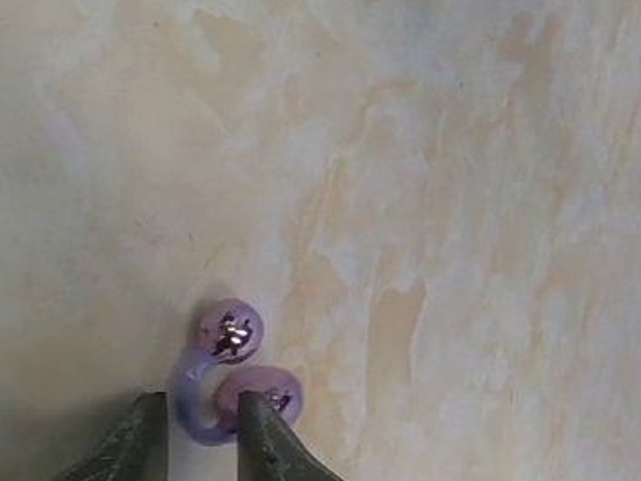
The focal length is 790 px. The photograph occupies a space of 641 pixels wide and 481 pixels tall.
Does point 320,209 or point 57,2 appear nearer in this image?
point 57,2

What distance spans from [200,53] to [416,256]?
0.333 ft

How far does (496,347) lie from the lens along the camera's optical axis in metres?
0.285

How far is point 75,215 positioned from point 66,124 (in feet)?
0.050

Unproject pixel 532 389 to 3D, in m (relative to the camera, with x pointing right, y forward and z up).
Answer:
(0.082, 0.319, -0.059)

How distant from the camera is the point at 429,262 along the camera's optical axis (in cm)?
23.6

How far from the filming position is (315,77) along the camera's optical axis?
18.3 cm

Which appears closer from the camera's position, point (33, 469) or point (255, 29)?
point (33, 469)

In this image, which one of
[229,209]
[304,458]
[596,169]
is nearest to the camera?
[304,458]

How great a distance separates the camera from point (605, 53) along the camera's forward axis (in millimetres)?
349

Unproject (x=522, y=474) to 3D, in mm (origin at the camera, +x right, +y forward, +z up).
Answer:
(79, 319, -94)

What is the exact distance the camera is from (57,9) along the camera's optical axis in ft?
0.408

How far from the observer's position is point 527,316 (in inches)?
12.04

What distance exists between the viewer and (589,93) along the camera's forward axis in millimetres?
337

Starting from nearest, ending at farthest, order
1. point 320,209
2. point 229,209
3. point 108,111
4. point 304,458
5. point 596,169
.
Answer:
point 304,458 → point 108,111 → point 229,209 → point 320,209 → point 596,169

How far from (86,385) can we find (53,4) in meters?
0.064

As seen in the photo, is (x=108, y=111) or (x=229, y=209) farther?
(x=229, y=209)

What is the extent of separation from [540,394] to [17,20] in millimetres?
264

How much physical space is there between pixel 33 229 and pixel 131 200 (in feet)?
0.070

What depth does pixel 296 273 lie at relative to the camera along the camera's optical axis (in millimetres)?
184

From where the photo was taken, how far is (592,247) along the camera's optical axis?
362 millimetres

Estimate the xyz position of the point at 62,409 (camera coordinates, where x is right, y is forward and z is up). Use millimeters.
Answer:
(-45, 131, -29)

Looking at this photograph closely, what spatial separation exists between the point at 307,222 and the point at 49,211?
0.236ft
